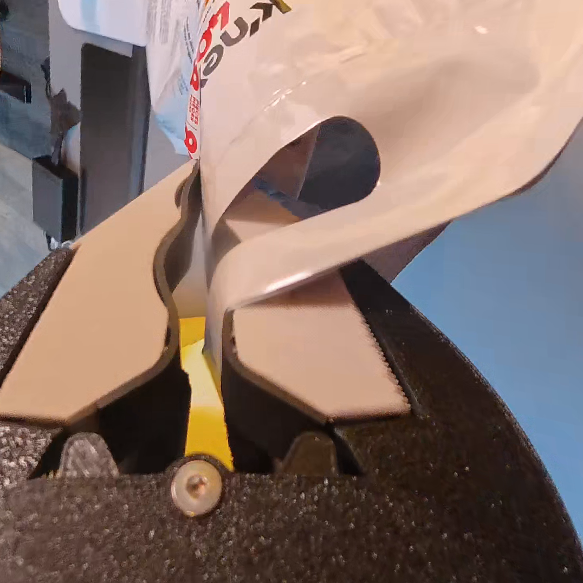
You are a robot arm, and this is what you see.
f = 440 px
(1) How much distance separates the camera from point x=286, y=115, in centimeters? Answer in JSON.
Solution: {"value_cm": 9.3}
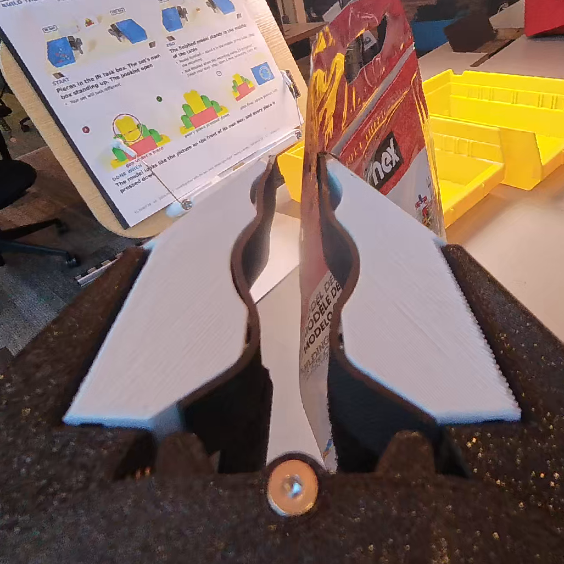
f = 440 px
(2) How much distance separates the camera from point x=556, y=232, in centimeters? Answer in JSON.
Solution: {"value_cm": 55.3}
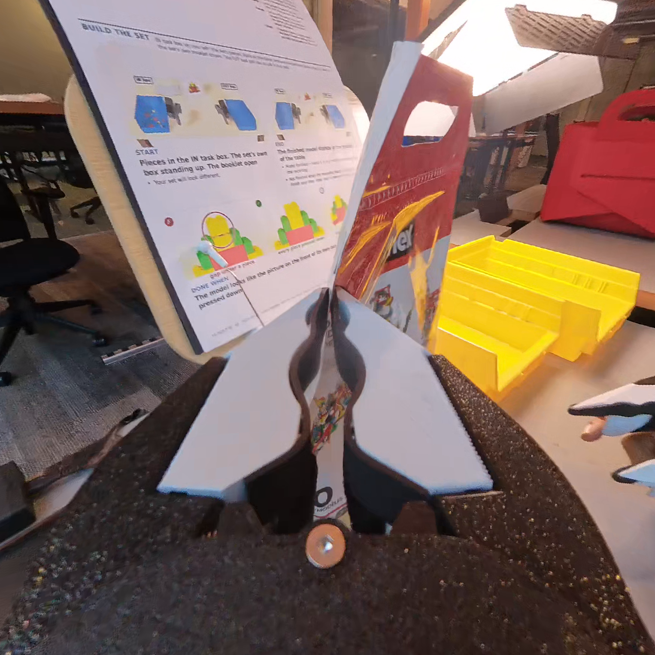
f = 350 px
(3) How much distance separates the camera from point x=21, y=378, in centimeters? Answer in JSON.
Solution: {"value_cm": 153.7}
